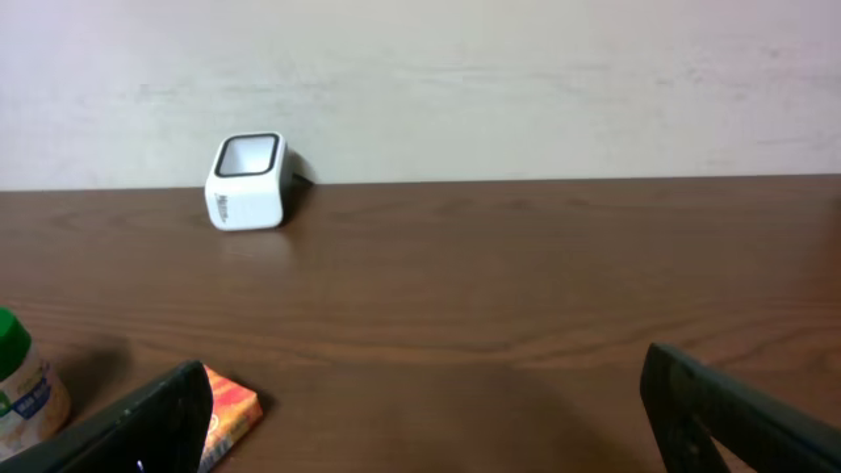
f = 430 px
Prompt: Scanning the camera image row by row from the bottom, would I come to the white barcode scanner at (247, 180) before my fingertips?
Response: nope

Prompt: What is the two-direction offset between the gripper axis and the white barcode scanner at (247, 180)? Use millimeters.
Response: 195 mm left; 73 mm down

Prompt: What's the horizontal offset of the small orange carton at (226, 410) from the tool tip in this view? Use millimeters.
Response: 117 mm left

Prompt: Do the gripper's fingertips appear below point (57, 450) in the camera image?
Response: nope

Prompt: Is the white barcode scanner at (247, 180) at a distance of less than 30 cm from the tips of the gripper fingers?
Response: nope

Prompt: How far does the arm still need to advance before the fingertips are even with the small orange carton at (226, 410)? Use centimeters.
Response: about 11.9 cm

